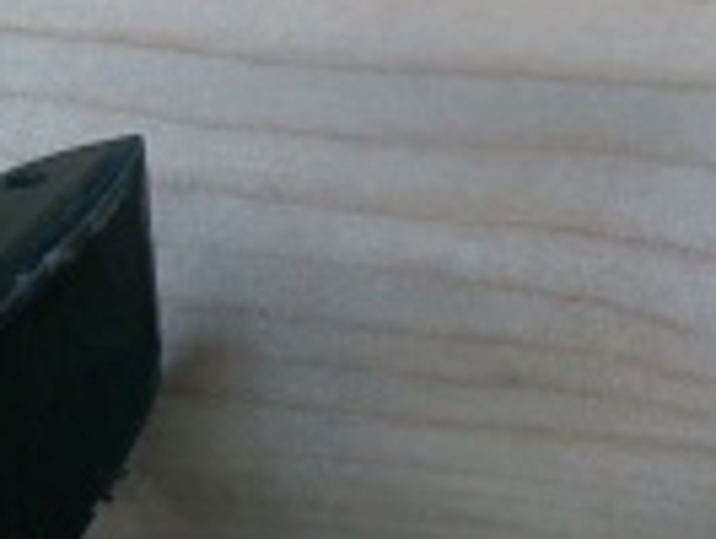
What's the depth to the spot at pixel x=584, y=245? 109 millimeters.
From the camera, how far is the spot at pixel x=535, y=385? 104 millimeters.
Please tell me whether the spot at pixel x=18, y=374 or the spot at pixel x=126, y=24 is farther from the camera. The spot at pixel x=126, y=24.
